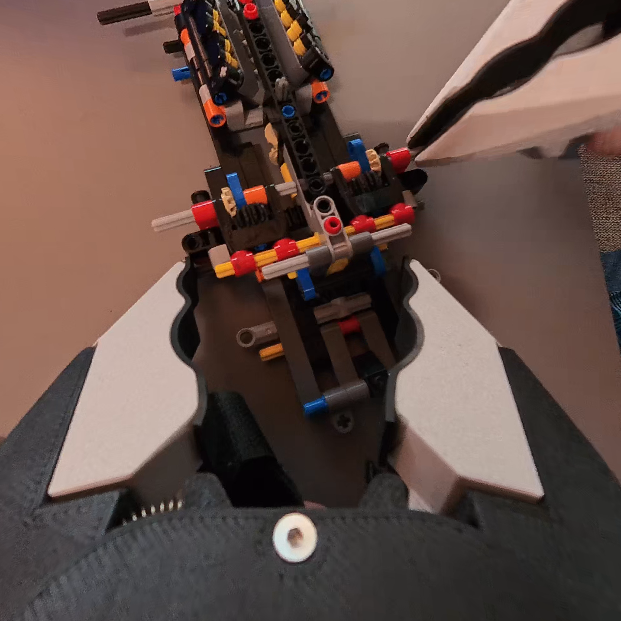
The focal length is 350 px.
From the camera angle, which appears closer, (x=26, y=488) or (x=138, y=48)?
(x=26, y=488)

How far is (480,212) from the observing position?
16.2cm

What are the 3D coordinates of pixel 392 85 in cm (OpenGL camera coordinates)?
(4.1, 11.3, -17.2)

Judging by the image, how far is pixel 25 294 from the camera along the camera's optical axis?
5.61 inches

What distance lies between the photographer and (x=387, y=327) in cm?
14.3

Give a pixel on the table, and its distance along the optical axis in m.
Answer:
[17, 105], 0.157 m

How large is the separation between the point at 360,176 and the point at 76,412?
0.119 m

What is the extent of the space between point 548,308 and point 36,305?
219 millimetres

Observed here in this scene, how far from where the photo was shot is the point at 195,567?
0.047 m

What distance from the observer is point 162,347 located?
0.286 feet

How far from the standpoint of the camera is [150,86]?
163 millimetres

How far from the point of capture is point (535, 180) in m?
0.167

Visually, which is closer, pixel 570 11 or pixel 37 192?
pixel 570 11

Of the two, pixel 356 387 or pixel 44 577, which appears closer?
pixel 44 577

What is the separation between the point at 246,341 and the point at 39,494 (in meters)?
0.089

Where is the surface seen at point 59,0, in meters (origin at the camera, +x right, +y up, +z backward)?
(-0.129, 0.160, -0.168)

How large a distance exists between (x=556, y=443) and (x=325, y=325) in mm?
84

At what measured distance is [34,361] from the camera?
138 mm
